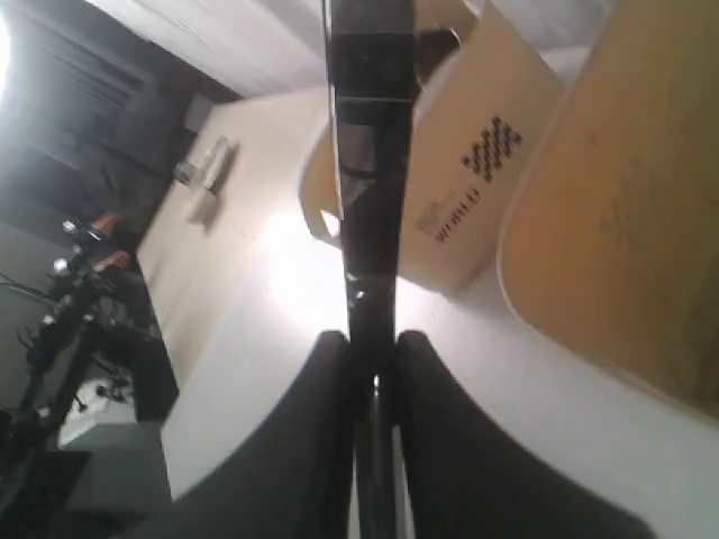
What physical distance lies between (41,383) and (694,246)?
1.394 meters

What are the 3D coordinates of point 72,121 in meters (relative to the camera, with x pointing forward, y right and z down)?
(2.397, -1.154, -0.554)

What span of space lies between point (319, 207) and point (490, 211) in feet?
0.544

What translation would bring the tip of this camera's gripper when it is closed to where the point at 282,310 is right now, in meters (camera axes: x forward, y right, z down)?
(0.696, -0.102, 0.045)

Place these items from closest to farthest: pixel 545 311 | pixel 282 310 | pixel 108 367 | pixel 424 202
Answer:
pixel 545 311 → pixel 424 202 → pixel 282 310 → pixel 108 367

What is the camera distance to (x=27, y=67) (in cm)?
231.2

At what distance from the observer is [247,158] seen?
4.473 feet

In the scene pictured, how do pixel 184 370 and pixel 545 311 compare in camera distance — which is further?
pixel 184 370

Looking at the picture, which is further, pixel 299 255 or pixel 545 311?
pixel 299 255

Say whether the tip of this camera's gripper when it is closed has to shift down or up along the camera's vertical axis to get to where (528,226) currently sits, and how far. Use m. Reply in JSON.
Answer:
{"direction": "up", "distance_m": 0.048}

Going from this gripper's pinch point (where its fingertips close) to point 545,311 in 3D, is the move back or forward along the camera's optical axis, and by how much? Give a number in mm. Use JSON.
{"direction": "forward", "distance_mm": 145}

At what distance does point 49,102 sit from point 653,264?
2.556m

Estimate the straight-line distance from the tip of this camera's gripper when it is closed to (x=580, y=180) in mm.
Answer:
211

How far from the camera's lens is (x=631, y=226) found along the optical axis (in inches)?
11.89

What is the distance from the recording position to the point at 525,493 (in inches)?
2.92

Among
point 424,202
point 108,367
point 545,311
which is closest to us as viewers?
point 545,311

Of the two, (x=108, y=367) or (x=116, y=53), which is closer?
(x=108, y=367)

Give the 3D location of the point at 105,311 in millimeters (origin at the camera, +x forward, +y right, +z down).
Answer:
(1438, -612, 138)

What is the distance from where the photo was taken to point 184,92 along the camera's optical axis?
8.228 feet

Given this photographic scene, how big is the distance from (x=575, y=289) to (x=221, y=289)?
855 millimetres

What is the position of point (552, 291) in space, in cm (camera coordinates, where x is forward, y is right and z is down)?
(27.4, 9.5, 1.7)

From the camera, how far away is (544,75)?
42.6 centimetres

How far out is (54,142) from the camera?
7.844 feet

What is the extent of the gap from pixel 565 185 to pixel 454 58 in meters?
0.174

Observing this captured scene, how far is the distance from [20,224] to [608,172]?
8.491 ft

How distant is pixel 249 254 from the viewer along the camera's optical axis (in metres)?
1.031

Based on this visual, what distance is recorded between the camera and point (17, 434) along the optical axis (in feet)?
3.988
